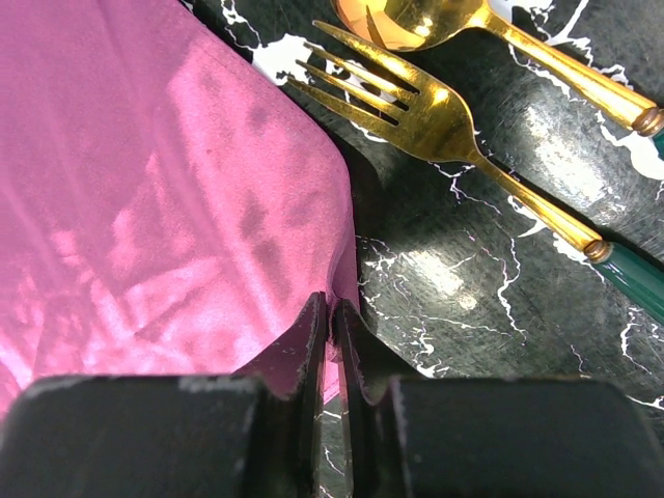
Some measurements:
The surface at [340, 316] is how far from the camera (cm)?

The depth is 12.7 cm.

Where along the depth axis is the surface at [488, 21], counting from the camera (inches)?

It's roughly 4.0 in from the lens.

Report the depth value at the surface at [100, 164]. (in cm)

Its depth is about 17.9 cm.

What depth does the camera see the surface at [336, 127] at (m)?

The camera is 0.140 m from the surface at [336, 127].

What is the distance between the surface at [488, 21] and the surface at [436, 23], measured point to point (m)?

approx 0.014 m

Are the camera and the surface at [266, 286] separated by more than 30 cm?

no

